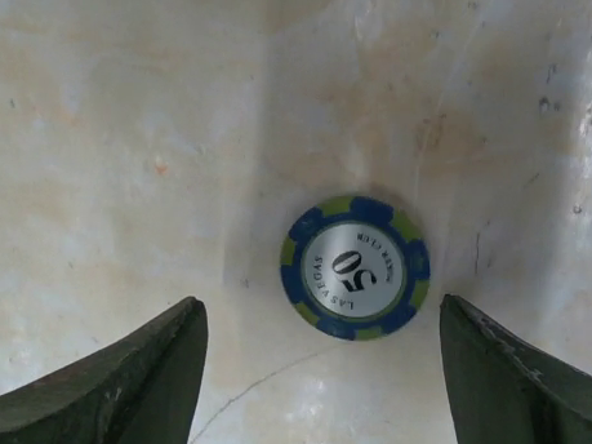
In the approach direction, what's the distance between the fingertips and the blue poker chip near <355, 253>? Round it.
Roughly 1 cm ahead of the tips.
